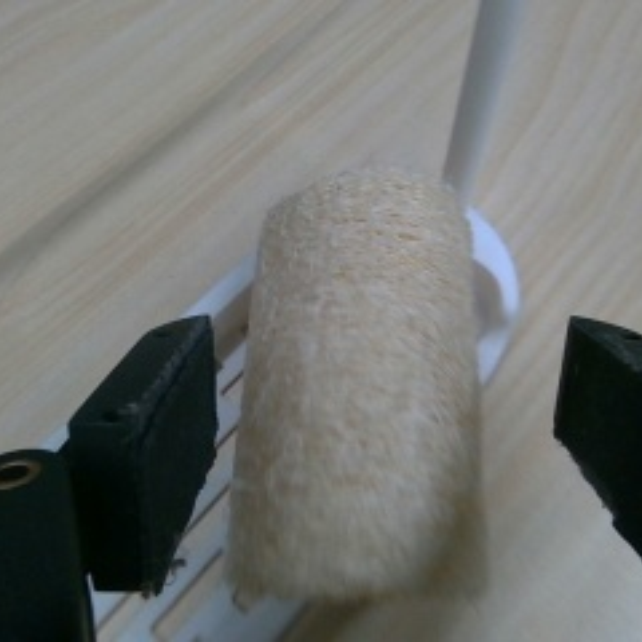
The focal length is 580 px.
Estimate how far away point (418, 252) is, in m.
0.11
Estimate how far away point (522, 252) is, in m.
0.17
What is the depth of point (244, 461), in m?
0.09
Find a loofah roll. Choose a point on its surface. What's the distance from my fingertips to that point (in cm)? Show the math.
Where the fingertips would meet: at (386, 359), depth ≈ 11.4 cm
Loofah roll: at (359, 389), depth ≈ 9.7 cm
Forward = object depth - fingertip depth = 9.7 - 11.4 = -1.7 cm
Right of the fingertips ≈ -0.6 cm
Down from the fingertips ≈ 0.4 cm
Total distance = √(forward² + right² + down²) = √((-1.7)² + (-0.6)² + 0.4²) = 1.8 cm
